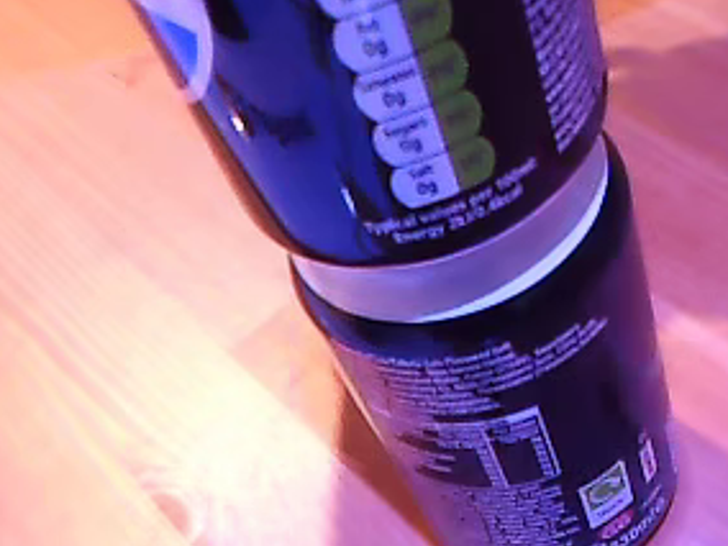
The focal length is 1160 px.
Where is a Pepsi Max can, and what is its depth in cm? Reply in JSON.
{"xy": [501, 370], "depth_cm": 19.9}
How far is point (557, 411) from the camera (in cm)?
21.1
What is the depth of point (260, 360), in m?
0.342
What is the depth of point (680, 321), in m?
0.312
